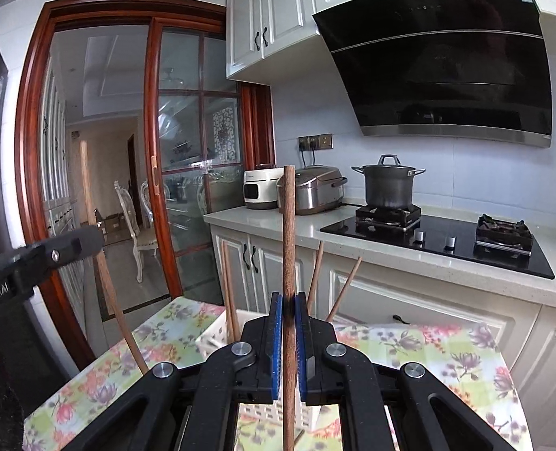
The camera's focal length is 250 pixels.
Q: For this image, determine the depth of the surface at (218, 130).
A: 1.6 meters
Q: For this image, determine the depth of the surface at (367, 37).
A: 0.7 meters
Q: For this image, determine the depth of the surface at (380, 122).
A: 1.0 meters
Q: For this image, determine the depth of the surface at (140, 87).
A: 3.5 meters
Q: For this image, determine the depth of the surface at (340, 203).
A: 1.3 meters
